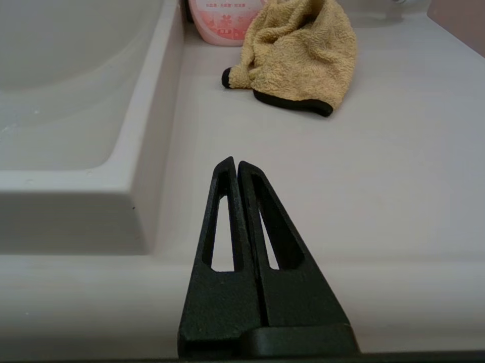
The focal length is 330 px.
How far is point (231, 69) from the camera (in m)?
0.326
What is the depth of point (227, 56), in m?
0.390
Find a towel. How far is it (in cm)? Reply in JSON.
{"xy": [294, 68], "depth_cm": 31.8}
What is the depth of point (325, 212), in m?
0.227
